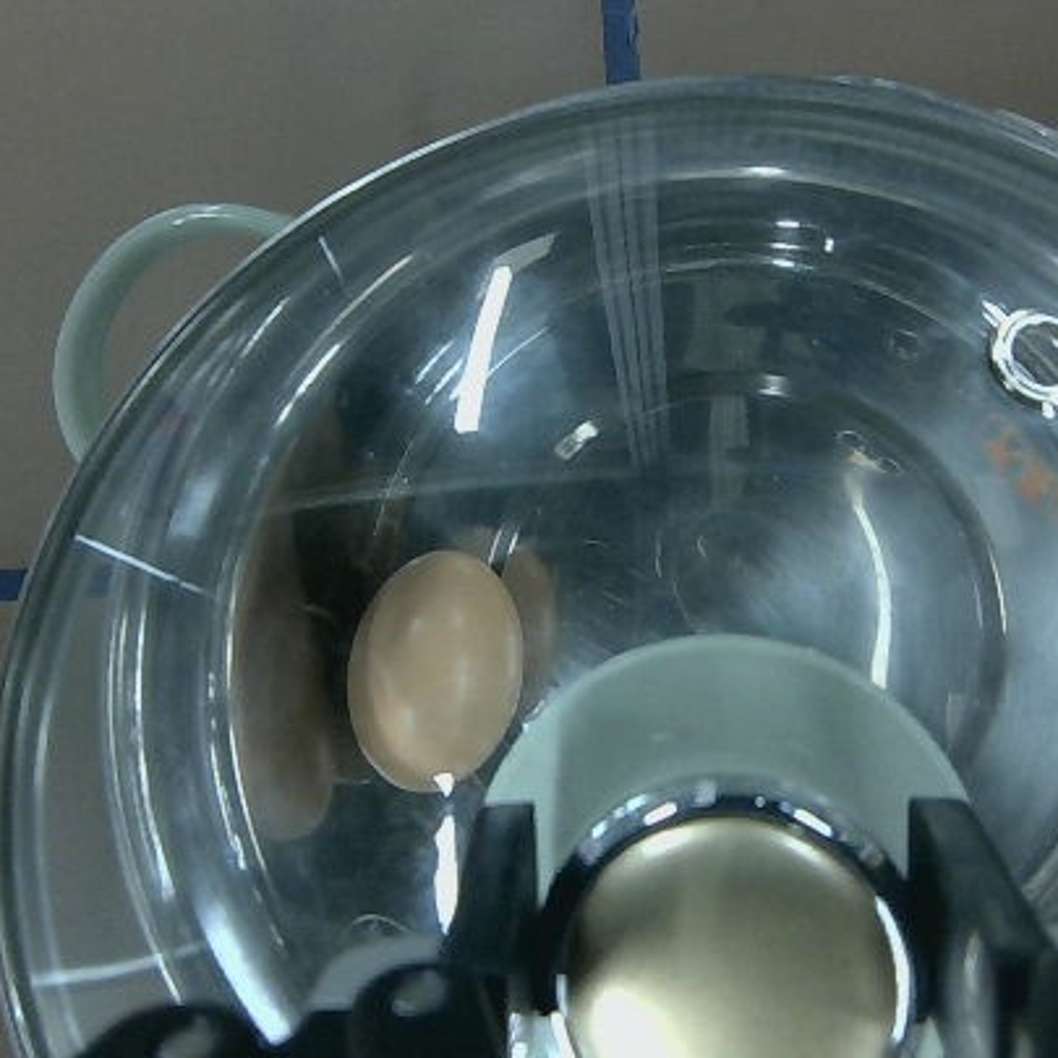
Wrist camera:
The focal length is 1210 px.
I'm about to grab the tan egg at 434,664. How wide is it, in meters?
It's about 0.041 m across.
Range to the tan egg at 434,664, in meters?
The depth is 0.280 m.
